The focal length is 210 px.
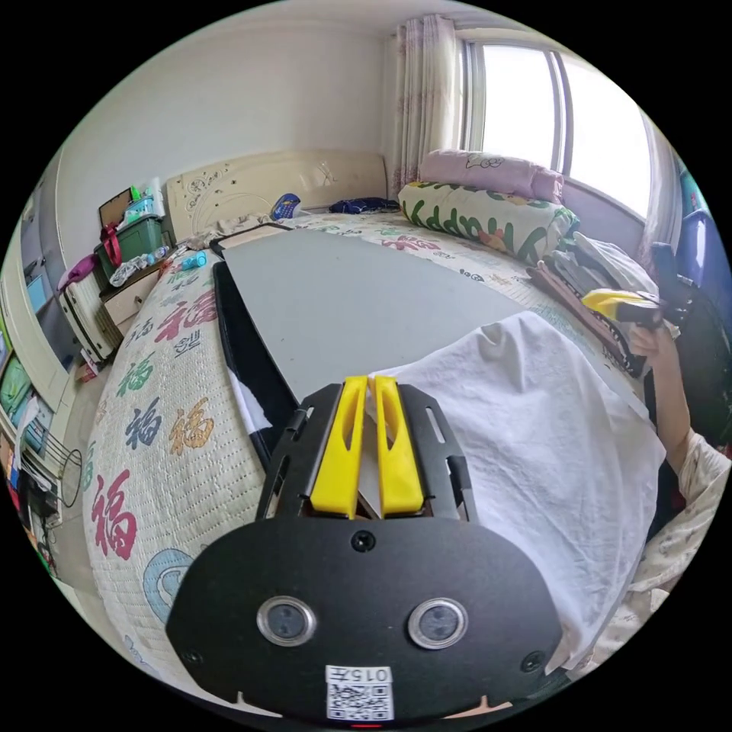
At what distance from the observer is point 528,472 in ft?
0.678

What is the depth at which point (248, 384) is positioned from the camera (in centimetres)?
31.2

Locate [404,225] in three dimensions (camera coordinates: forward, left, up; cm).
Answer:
(145.6, -29.0, 117.4)

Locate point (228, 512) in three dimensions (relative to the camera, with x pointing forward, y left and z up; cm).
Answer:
(18.8, 16.5, -16.5)

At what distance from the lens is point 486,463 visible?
21.7cm

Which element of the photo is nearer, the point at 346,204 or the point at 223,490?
the point at 223,490

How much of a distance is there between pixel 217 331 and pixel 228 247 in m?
1.228

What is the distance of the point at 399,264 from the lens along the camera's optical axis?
66.3 cm

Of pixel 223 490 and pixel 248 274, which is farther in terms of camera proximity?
pixel 248 274

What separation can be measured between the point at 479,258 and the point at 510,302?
1.696ft

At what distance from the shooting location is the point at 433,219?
1313mm

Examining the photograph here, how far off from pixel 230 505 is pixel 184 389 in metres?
0.247

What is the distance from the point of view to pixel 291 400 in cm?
29.4

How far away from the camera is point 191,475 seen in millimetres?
210

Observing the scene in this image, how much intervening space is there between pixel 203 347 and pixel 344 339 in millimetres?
325

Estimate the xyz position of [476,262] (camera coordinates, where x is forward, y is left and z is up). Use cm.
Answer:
(79.8, -47.9, 48.4)

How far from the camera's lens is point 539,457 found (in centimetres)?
21.6

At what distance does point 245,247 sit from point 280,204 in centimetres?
140.5

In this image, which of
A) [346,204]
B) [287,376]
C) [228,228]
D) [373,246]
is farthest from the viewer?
[346,204]

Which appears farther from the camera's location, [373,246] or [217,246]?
[217,246]

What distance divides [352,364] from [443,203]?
1.561 meters

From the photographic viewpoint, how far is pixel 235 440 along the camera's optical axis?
25.3 cm

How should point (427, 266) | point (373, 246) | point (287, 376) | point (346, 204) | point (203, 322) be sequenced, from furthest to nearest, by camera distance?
point (346, 204) → point (373, 246) → point (427, 266) → point (203, 322) → point (287, 376)
